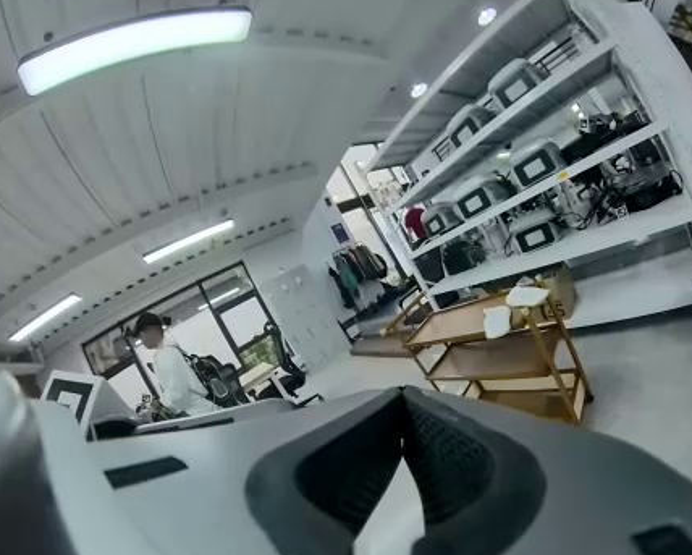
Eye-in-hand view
- Give the pixel coordinates of a cart. Don't guess: give "NOT_FOUND" if it isn't shown.
- (502, 350)
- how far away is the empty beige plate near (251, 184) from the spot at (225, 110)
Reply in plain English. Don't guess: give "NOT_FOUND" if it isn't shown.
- NOT_FOUND
- depth of the spot at (338, 206)
Reply in plain English.
- The spot at (338, 206) is at a depth of 596cm.
